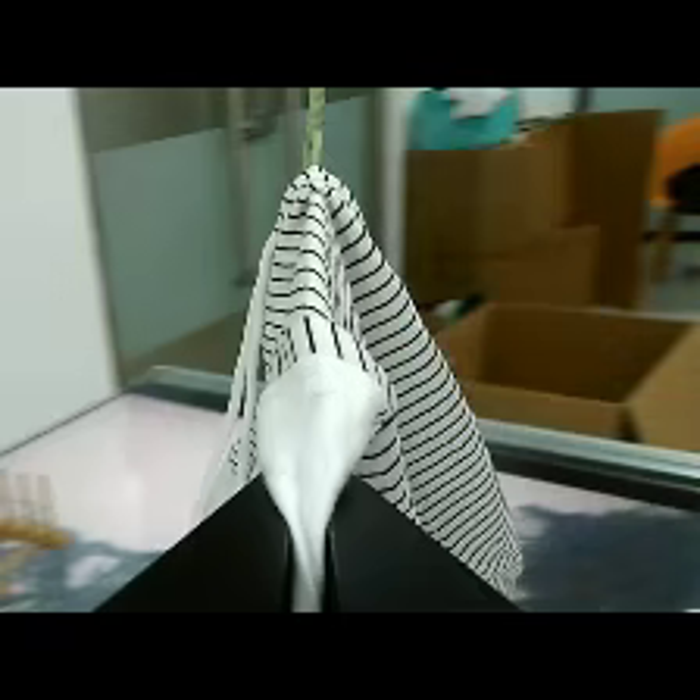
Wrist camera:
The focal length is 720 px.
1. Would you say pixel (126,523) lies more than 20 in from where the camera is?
yes
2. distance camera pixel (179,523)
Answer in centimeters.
100.4 cm
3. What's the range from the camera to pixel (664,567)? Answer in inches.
31.7 in
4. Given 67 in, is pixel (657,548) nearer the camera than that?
yes
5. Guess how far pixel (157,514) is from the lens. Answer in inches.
40.8 in
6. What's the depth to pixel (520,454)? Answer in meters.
1.054 m
